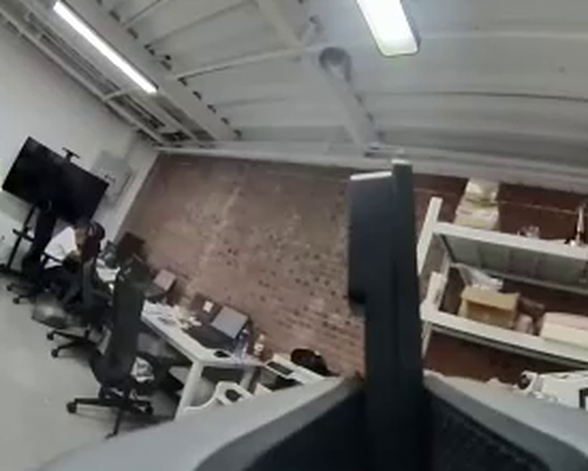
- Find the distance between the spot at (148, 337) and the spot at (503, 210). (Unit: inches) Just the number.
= 133.8
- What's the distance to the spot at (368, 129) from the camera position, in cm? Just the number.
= 263.8
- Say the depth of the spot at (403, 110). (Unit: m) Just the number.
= 2.321
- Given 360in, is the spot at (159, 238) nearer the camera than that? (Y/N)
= Y
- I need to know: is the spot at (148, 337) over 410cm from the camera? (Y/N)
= N
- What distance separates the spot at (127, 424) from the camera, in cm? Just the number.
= 209.6
